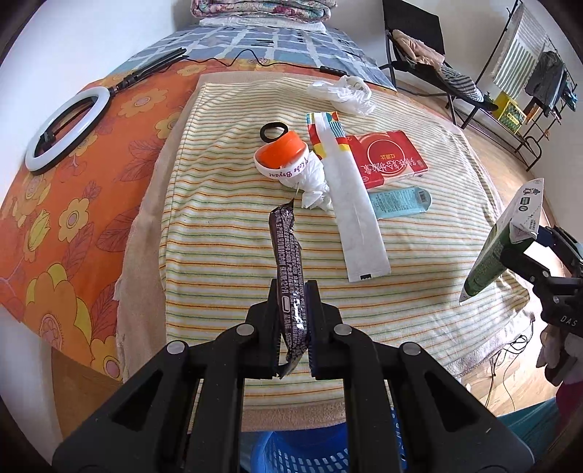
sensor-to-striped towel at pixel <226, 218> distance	201 mm
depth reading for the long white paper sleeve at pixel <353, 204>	209 mm
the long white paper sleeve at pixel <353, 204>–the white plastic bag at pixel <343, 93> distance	183 mm
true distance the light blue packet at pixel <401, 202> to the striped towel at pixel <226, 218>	196 mm
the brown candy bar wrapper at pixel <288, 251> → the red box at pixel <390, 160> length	221 mm
